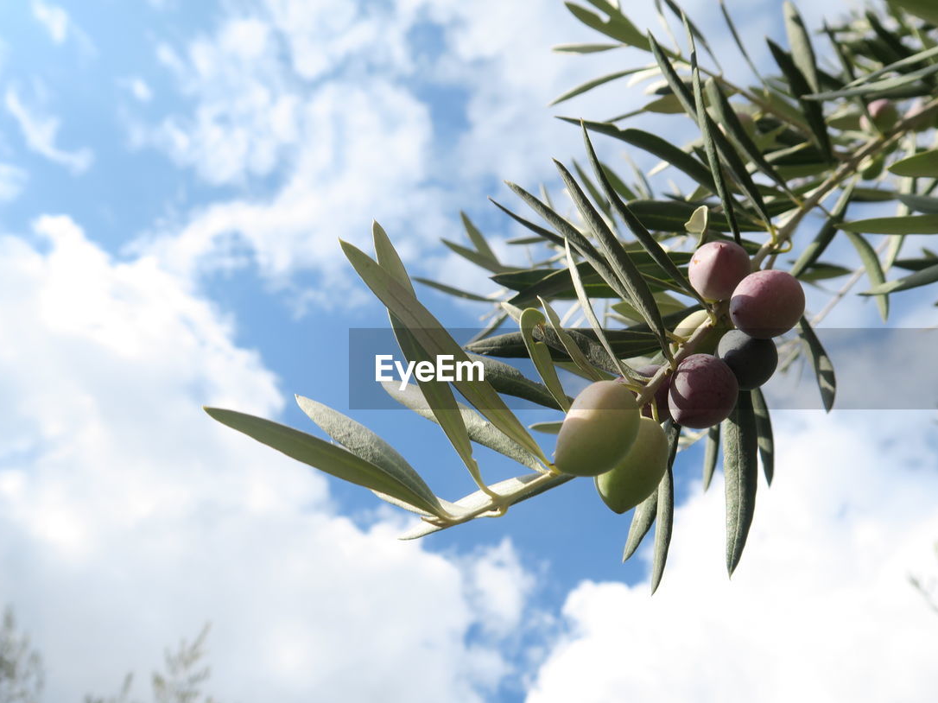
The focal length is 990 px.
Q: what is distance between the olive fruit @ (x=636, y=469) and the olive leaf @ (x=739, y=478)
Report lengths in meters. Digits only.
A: 0.064
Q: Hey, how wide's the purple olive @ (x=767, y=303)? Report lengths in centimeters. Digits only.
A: 1.5
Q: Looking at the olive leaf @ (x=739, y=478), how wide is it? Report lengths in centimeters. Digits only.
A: 0.8
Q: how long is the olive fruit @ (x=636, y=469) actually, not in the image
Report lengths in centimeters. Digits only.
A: 2.0
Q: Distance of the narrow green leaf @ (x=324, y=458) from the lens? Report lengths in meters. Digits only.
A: 0.206
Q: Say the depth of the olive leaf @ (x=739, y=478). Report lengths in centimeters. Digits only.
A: 26.0
